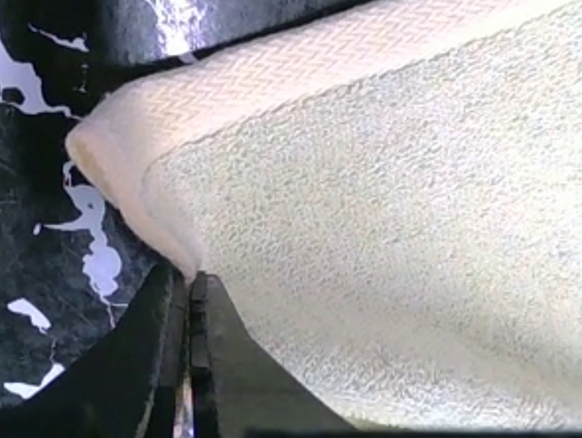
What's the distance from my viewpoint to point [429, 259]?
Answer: Roughly 7.3 inches.
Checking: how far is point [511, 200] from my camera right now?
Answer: Somewhere near 7.3 inches.
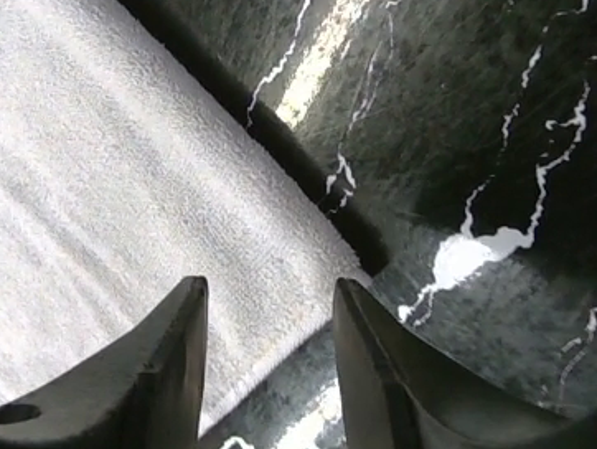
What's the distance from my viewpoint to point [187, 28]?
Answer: Roughly 7.1 inches.
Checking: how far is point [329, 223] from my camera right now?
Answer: Somewhere near 7.0 inches.
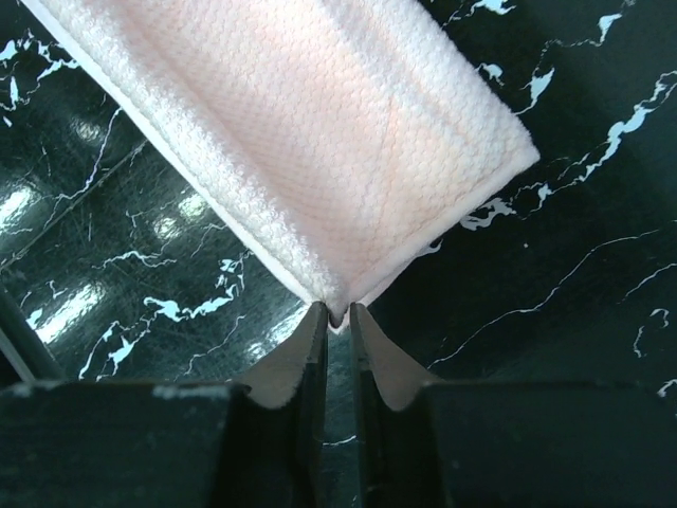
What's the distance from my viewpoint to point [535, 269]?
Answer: Roughly 7.2 inches.
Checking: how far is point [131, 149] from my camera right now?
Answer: Somewhere near 8.3 inches.
